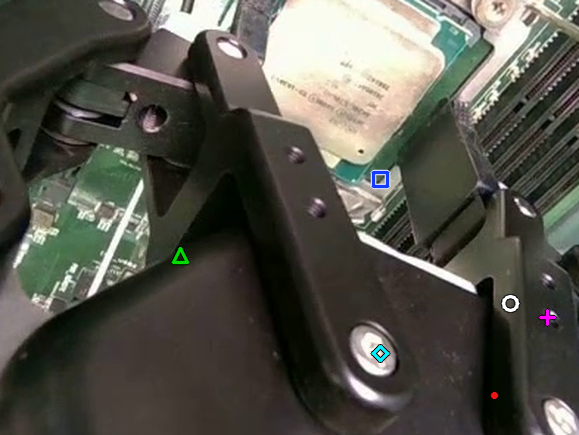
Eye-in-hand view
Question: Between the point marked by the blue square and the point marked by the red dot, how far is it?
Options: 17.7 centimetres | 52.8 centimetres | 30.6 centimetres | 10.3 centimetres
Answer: 10.3 centimetres

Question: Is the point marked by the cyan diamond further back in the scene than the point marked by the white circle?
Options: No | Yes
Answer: No

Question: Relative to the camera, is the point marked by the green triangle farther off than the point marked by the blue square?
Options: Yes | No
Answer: No

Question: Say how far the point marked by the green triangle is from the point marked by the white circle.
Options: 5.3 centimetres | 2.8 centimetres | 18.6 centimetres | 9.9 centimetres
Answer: 5.3 centimetres

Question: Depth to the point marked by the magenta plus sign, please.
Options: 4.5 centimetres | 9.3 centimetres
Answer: 9.3 centimetres

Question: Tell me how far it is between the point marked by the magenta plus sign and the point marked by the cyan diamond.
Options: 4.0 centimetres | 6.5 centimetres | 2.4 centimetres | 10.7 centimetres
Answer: 4.0 centimetres

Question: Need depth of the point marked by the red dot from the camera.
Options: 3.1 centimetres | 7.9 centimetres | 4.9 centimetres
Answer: 7.9 centimetres

